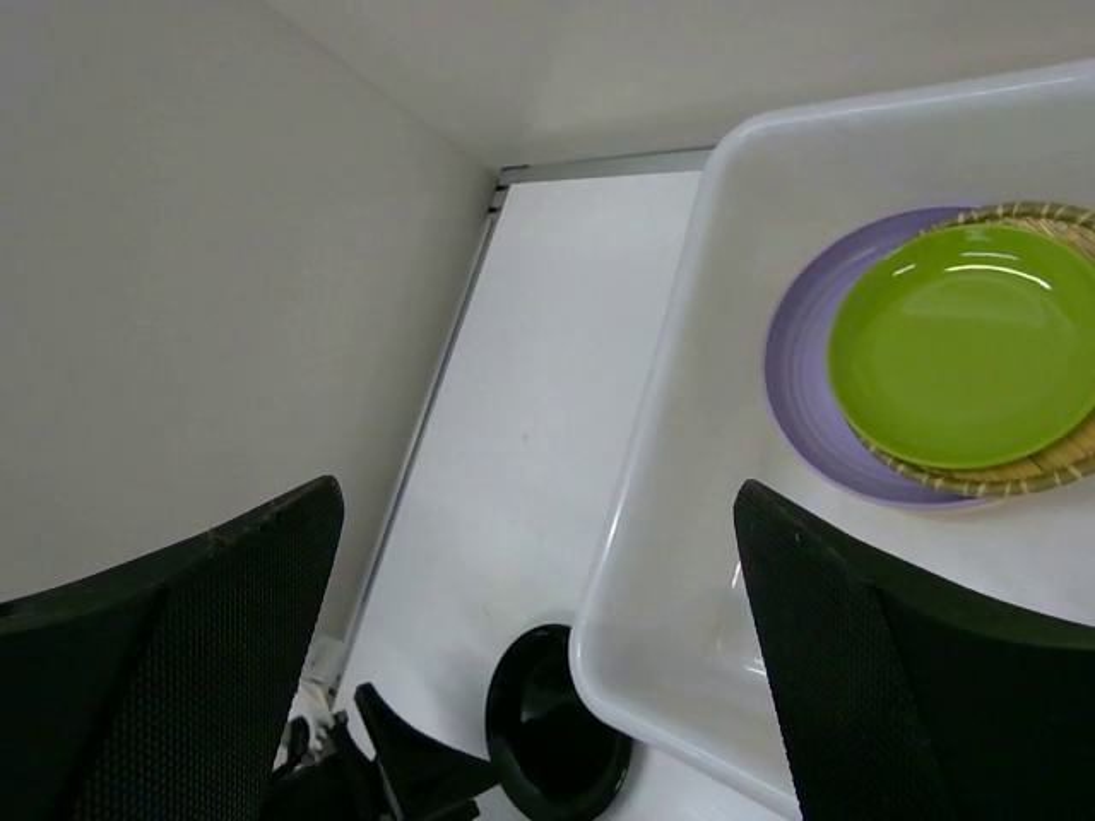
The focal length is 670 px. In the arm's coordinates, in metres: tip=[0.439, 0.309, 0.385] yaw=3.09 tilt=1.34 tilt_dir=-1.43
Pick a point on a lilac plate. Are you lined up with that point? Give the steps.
Lilac plate: at (799, 380)
Where the gripper would land if it went straight down: (913, 613)
Error right in the image ~ -0.044 m
Error up in the image ~ 0.157 m
Image right, in the arm's axes = (cos(yaw), sin(yaw)) = (cos(3.09), sin(3.09)) = (-0.999, 0.052)
Image up, in the arm's axes = (-sin(yaw), cos(yaw)) = (-0.052, -0.999)
Move = error right * image right + error up * image up = -0.044 * (-0.999, 0.052) + 0.157 * (-0.052, -0.999) = (0.036, -0.159) m
Target = tip + move = (0.439, 0.309) + (0.036, -0.159) = (0.475, 0.150) m
Length of the move = sqrt(0.036**2 + (-0.159)**2) = 0.163 m
Lined up (within 0.02 m)? 0.163 >= 0.02, so no
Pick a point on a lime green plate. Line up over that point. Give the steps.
Lime green plate: at (957, 342)
Where the gripper would land if it went straight down: (913, 613)
Error right in the image ~ 0.053 m
Error up in the image ~ 0.152 m
Image right, in the arm's axes = (cos(yaw), sin(yaw)) = (cos(3.09), sin(3.09)) = (-0.999, 0.052)
Image up, in the arm's axes = (-sin(yaw), cos(yaw)) = (-0.052, -0.999)
Move = error right * image right + error up * image up = 0.053 * (-0.999, 0.052) + 0.152 * (-0.052, -0.999) = (-0.061, -0.149) m
Target = tip + move = (0.439, 0.309) + (-0.061, -0.149) = (0.378, 0.160) m
Length of the move = sqrt((-0.061)**2 + (-0.149)**2) = 0.161 m
Lined up before moving (within 0.02 m)? 0.161 >= 0.02, so no
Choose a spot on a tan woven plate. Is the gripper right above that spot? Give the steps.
Tan woven plate: at (1037, 459)
Where the gripper would land if it went straight down: (913, 613)
Error right in the image ~ 0.076 m
Error up in the image ~ 0.075 m
Image right, in the arm's axes = (cos(yaw), sin(yaw)) = (cos(3.09), sin(3.09)) = (-0.999, 0.052)
Image up, in the arm's axes = (-sin(yaw), cos(yaw)) = (-0.052, -0.999)
Move = error right * image right + error up * image up = 0.076 * (-0.999, 0.052) + 0.075 * (-0.052, -0.999) = (-0.080, -0.071) m
Target = tip + move = (0.439, 0.309) + (-0.080, -0.071) = (0.359, 0.238) m
Length of the move = sqrt((-0.080)**2 + (-0.071)**2) = 0.107 m
Lined up (within 0.02 m)? 0.107 >= 0.02, so no
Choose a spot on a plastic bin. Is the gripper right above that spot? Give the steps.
Plastic bin: at (673, 411)
Where the gripper would land if it went straight down: (913, 613)
Error right in the image ~ -0.103 m
Error up in the image ~ 0.125 m
Image right, in the arm's axes = (cos(yaw), sin(yaw)) = (cos(3.09), sin(3.09)) = (-0.999, 0.052)
Image up, in the arm's axes = (-sin(yaw), cos(yaw)) = (-0.052, -0.999)
Move = error right * image right + error up * image up = -0.103 * (-0.999, 0.052) + 0.125 * (-0.052, -0.999) = (0.096, -0.130) m
Target = tip + move = (0.439, 0.309) + (0.096, -0.130) = (0.535, 0.179) m
Length of the move = sqrt(0.096**2 + (-0.130)**2) = 0.162 m
Lined up (within 0.02 m)? 0.162 >= 0.02, so no
